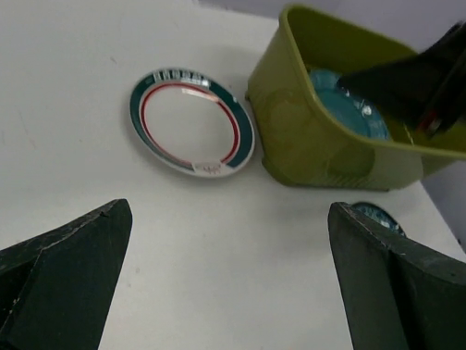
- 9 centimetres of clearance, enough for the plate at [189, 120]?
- Nope.
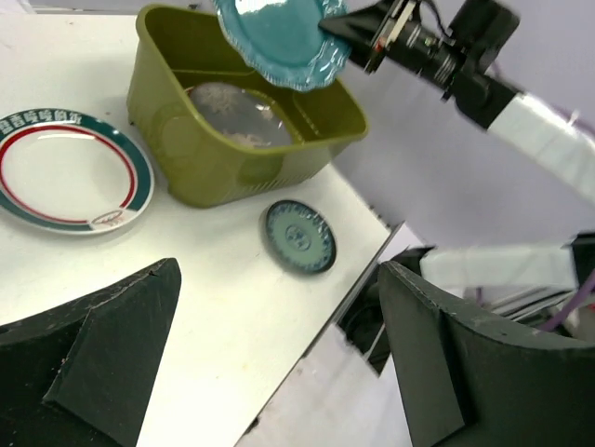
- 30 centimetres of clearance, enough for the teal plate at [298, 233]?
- Yep.
